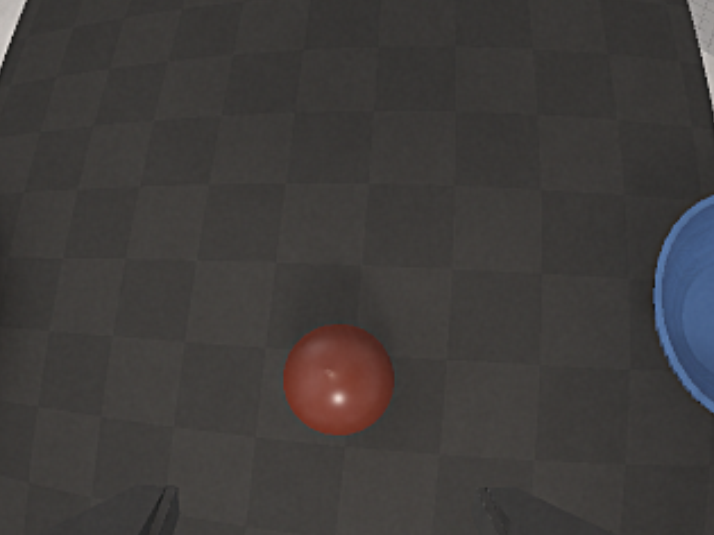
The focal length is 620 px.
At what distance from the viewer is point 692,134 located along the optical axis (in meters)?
0.265

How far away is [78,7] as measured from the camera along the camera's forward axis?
352 mm

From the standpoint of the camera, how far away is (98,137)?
0.315 meters

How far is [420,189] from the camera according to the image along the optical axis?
0.276 metres

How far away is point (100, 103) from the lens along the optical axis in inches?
12.67

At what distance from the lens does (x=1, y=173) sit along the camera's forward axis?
0.321 meters

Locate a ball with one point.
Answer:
(338, 379)

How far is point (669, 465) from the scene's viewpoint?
0.224 meters

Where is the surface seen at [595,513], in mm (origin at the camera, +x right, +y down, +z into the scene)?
(98, 97, 224)

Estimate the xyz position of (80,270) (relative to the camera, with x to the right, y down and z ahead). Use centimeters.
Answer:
(-13.9, 0.0, 29.1)

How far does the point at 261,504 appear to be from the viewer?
244 mm
